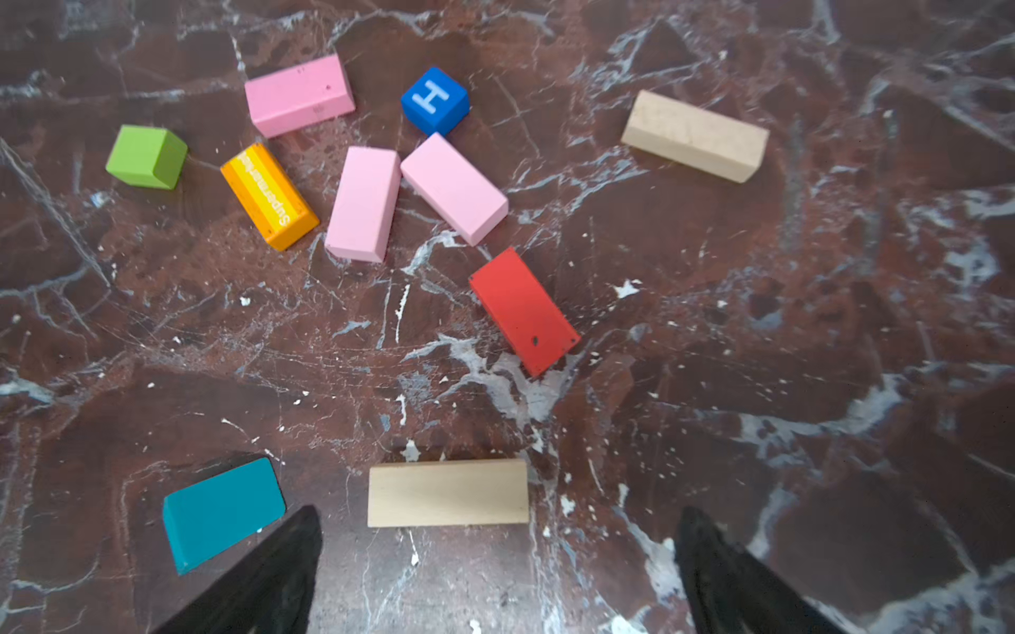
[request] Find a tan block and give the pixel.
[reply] <448, 493>
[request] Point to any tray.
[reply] No tray in this image
